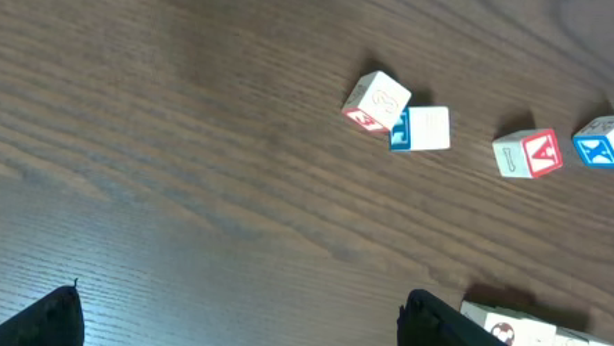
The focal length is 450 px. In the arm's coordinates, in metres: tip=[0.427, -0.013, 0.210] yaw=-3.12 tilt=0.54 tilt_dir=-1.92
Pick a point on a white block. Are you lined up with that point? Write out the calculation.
White block: pixel (379, 98)
Spot straight below the gripper: (173, 216)
Error right in the image ≈ 0.136 m
Error up in the image ≈ 0.081 m
Image right, in the arm's axes = (cos(yaw), sin(yaw)) = (cos(-3.12), sin(-3.12)) = (-1.000, -0.022)
Image up, in the arm's axes = (-sin(yaw), cos(yaw)) = (0.022, -1.000)
Move = error right × image right + error up × image up = 0.136 × (-1.000, -0.022) + 0.081 × (0.022, -1.000) = (-0.134, -0.084) m
New position = tip + move = (0.427, -0.013) + (-0.134, -0.084) = (0.293, -0.097) m
Distance to move = √((-0.134)² + (-0.084)²) = 0.158 m
Lined up (within 0.02 m)? 0.158 ≥ 0.02, so no
